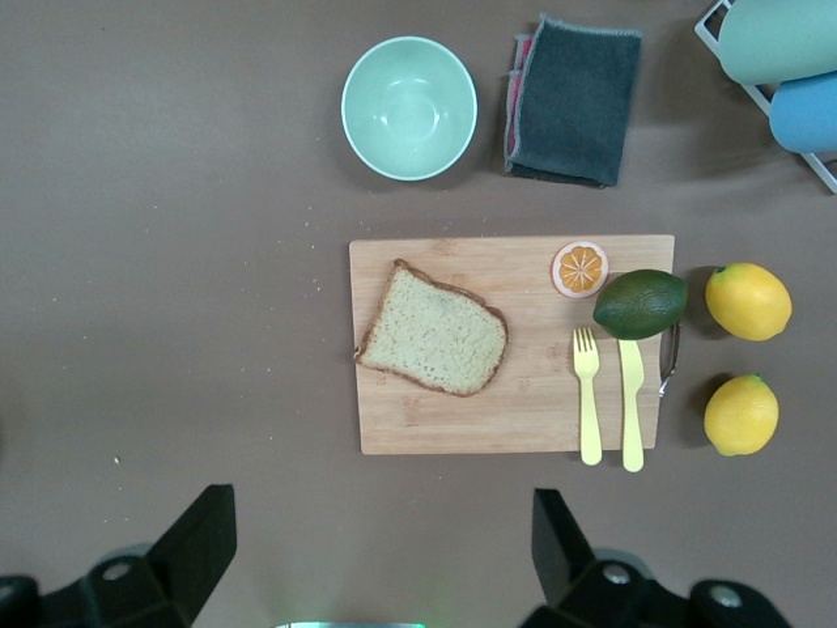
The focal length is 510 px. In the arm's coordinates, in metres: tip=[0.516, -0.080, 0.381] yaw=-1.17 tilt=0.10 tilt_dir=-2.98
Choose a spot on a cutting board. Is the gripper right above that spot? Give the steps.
Cutting board: pixel (525, 412)
Where the gripper would land: (415, 298)
Offset right in the picture ~ 0.118 m
Offset up in the picture ~ -0.131 m
Picture right, in the arm's axes = (cos(yaw), sin(yaw)) = (cos(-1.17), sin(-1.17)) = (0.390, -0.921)
Picture up, in the arm's axes = (-sin(yaw), cos(yaw)) = (0.921, 0.390)
Move = offset right * picture right + offset up * picture up = 0.118 * (0.390, -0.921) + (-0.131) * (0.921, 0.390) = (-0.075, -0.160) m
Goal = tip + move = (0.516, -0.080) + (-0.075, -0.160) = (0.441, -0.240) m
Distance to move = sqrt((-0.075)**2 + (-0.160)**2) = 0.177 m
Lined up (within 0.02 m)? 0.177 >= 0.02, so no
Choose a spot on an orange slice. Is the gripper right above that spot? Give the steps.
Orange slice: pixel (580, 264)
Where the gripper would land: (415, 298)
Offset right in the picture ~ 0.166 m
Offset up in the picture ~ 0.034 m
Picture right, in the arm's axes = (cos(yaw), sin(yaw)) = (cos(-1.17), sin(-1.17)) = (0.390, -0.921)
Picture up, in the arm's axes = (-sin(yaw), cos(yaw)) = (0.921, 0.390)
Move = offset right * picture right + offset up * picture up = 0.166 * (0.390, -0.921) + 0.034 * (0.921, 0.390) = (0.096, -0.140) m
Goal = tip + move = (0.516, -0.080) + (0.096, -0.140) = (0.612, -0.220) m
Distance to move = sqrt(0.096**2 + (-0.140)**2) = 0.170 m
Lined up (within 0.02 m)? 0.170 >= 0.02, so no
